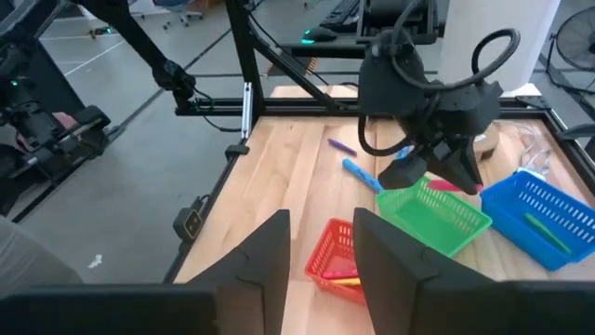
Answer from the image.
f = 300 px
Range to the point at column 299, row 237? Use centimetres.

56 cm

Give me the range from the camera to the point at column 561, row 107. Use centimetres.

208 cm

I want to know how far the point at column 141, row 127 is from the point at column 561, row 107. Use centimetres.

323 cm

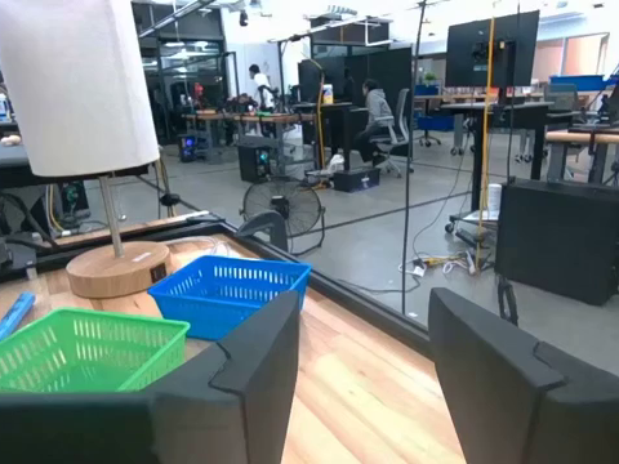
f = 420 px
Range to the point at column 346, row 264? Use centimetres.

279 cm

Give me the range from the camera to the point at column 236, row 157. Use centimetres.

570 cm

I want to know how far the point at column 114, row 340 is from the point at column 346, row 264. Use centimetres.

243 cm

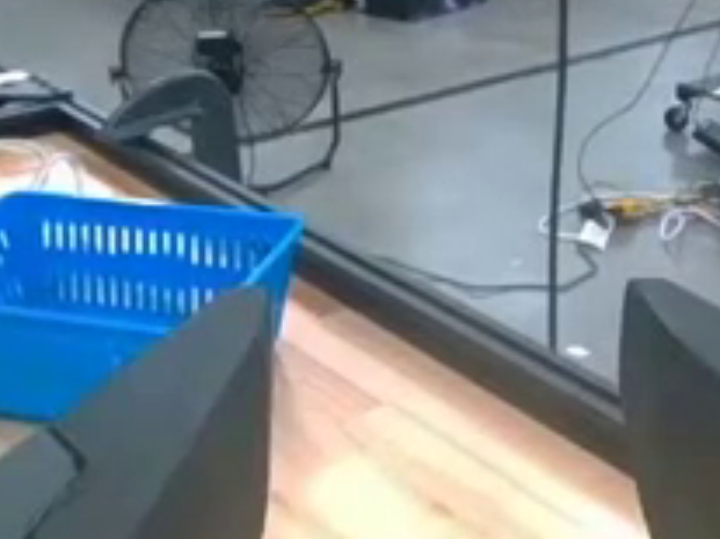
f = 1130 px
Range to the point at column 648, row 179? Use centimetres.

295 cm

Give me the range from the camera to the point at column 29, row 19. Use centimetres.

408 cm

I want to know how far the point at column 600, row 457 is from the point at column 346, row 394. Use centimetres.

11 cm

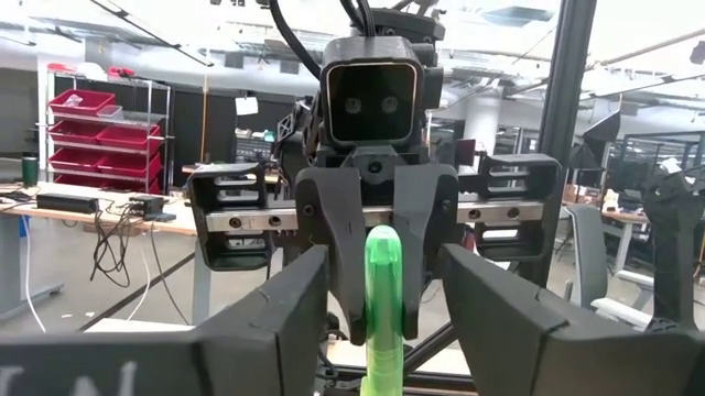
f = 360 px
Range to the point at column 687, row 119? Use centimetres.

436 cm

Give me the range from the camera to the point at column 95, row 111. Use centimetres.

360 cm

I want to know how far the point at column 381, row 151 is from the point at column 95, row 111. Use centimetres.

442 cm

